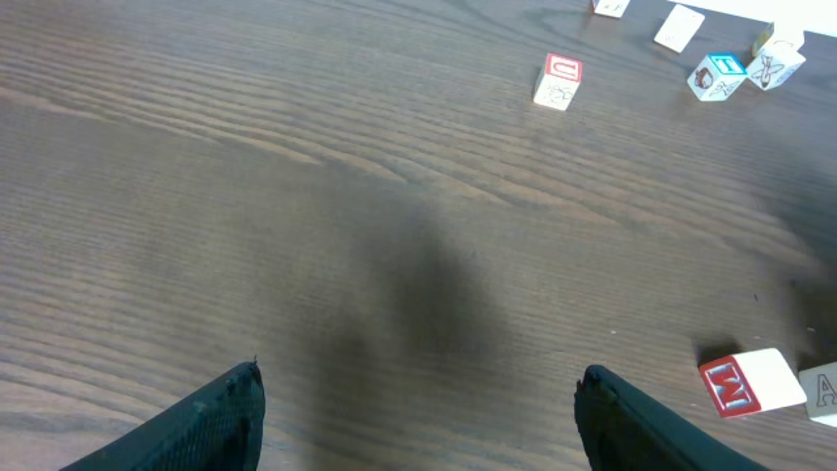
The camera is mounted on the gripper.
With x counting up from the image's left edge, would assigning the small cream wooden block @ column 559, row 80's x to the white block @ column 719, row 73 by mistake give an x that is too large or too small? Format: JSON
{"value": "too small"}
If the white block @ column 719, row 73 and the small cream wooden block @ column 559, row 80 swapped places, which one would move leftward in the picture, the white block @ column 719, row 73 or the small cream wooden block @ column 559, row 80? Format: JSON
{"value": "the white block"}
